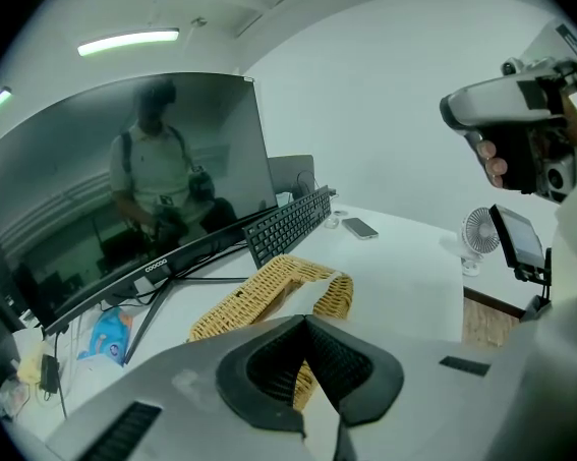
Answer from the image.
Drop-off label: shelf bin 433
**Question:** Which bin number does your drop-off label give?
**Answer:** The label gives bin 433.

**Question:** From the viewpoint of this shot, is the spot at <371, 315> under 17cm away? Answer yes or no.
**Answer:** No.

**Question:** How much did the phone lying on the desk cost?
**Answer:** I can't tell what the phone cost from a photo.

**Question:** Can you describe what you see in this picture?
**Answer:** A gripper reaches over a white desk with a woven basket, a keyboard, a phone and a large dark screen that reflects a person, while another handheld device is held up on the right.

